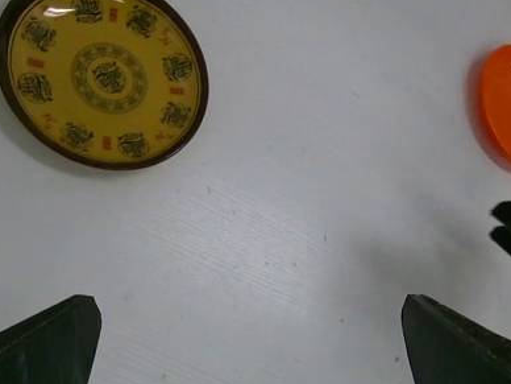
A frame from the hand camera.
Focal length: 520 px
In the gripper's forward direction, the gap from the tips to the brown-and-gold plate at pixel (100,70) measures 25.7 centimeters.
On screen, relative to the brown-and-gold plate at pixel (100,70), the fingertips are lower.
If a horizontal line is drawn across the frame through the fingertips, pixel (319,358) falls below it.
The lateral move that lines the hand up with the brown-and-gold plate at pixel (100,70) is 11.6 centimeters to the left.
